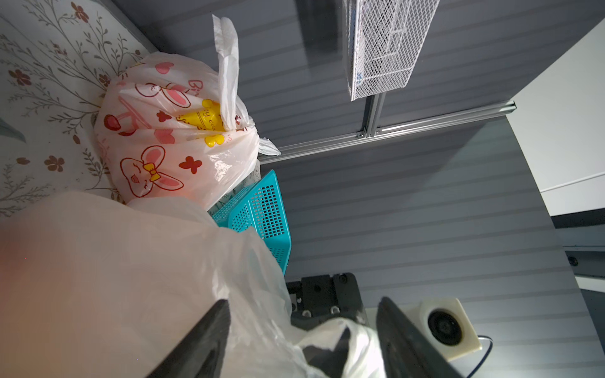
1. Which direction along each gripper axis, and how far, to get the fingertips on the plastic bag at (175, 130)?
16.6 cm to the left, 2.6 cm up, 21.8 cm forward
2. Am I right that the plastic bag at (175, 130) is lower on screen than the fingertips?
no
